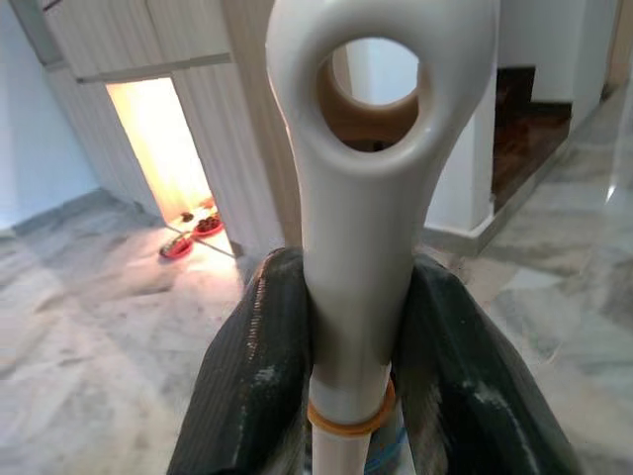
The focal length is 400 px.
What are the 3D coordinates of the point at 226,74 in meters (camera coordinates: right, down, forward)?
(-0.251, -0.427, 1.067)

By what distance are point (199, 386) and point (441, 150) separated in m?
0.05

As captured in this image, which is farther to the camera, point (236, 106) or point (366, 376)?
point (236, 106)

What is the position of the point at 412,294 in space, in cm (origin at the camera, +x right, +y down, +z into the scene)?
(1.8, 1.1, 7.9)

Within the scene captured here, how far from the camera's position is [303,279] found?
0.08 metres

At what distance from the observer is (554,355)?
0.96 m

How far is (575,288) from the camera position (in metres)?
1.12

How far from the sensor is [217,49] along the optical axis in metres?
1.05

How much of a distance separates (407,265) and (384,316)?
11mm

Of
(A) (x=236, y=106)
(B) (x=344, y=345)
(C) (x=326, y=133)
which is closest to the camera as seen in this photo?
(C) (x=326, y=133)

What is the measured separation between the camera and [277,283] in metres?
0.07

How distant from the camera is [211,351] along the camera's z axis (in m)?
0.07

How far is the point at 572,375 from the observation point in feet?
3.00

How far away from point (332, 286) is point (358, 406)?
4.0 centimetres

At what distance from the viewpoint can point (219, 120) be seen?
1.20 meters

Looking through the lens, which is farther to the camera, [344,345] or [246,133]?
[246,133]

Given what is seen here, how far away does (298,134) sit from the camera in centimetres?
6.1

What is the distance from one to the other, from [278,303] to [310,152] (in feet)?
0.09

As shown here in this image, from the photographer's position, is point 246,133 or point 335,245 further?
point 246,133

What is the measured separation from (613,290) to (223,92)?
3.931ft

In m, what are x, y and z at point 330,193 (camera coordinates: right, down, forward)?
(0.002, -0.007, 0.062)

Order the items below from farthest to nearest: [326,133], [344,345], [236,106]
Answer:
[236,106], [344,345], [326,133]
